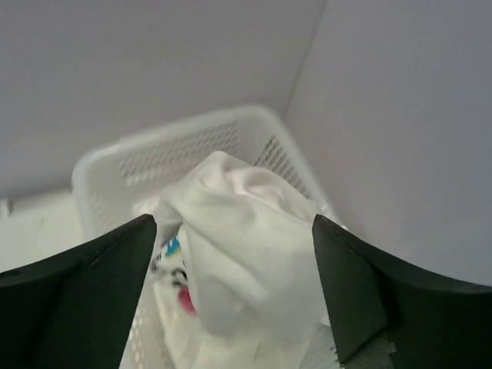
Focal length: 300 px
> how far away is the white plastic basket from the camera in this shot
0.350 metres.
